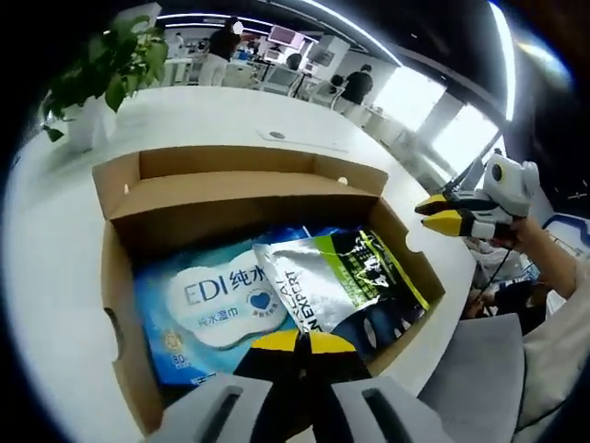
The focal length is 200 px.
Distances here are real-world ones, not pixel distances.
Q1. Please give distance of point x=191, y=211 from point x=445, y=117.
A1. About 4851 millimeters apart.

Q2. What distance separates point x=182, y=332 from point x=183, y=129?
A2. Just about 417 millimeters.

Q3. camera to point x=289, y=88 distance pls
A3. Roughly 2048 millimeters.

Q4. Work out which of point x=445, y=117 and point x=182, y=332 is closer to the camera.
A4. That would be point x=182, y=332.

Q5. What is the distance between the camera and point x=191, y=211?
A5. Maybe 123 millimeters.

Q6. Along the viewing direction, how far away is point x=175, y=157?
A6. About 202 millimeters from the camera.

